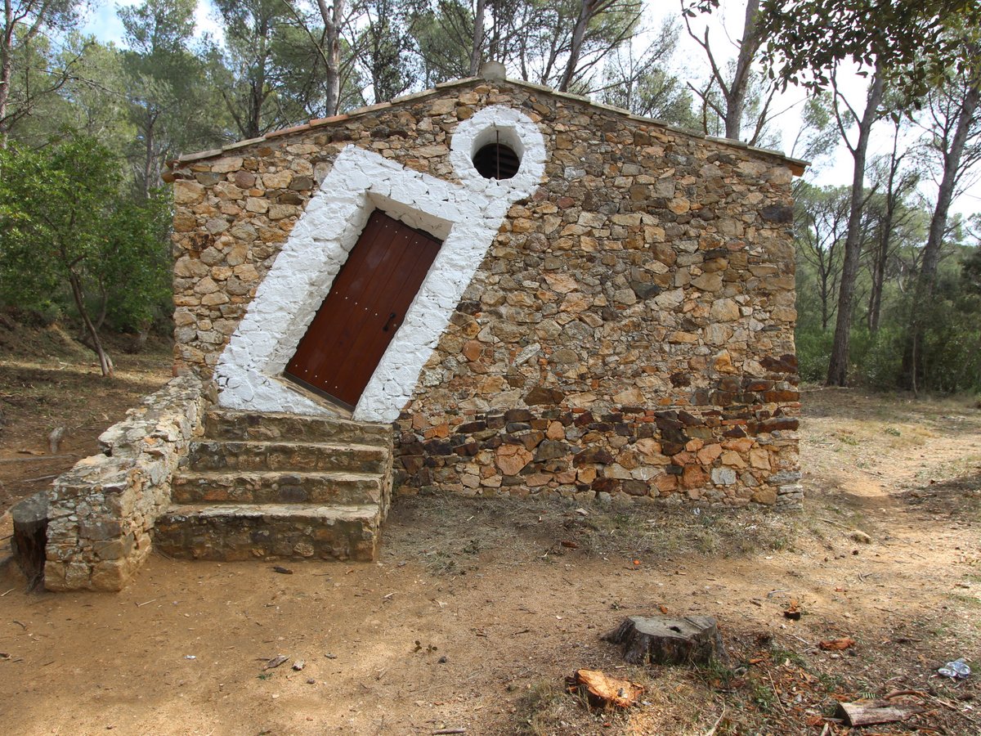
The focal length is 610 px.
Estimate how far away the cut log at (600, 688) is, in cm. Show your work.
Endpoints: (568, 677), (635, 702)
True span ≈ 31.5 cm
Span in the image = sqrt((635 - 568)^2 + (702 - 677)^2) = 72 px
Depth = focal length * true span / span in the image = 610 * 31.5 / 72 = 266.9 cm
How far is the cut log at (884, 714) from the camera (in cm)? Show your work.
Endpoints: (837, 714), (922, 710)
True span ≈ 36.0 cm
Span in the image = sqrt((922 - 837)^2 + (714 - 710)^2) = 85 px
Depth = focal length * true span / span in the image = 610 * 36.0 / 85 = 258.4 cm
